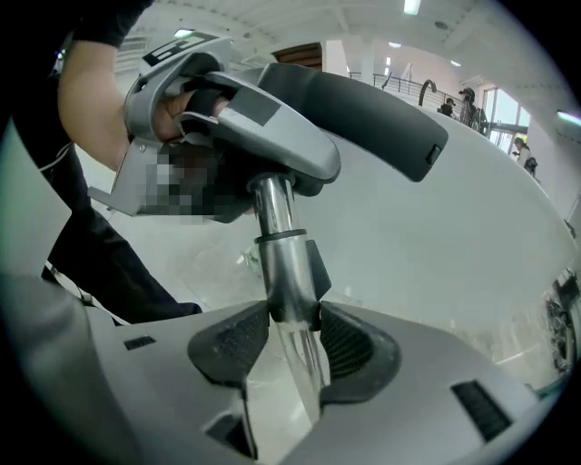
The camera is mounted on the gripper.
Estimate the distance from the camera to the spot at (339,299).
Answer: 49.0 centimeters
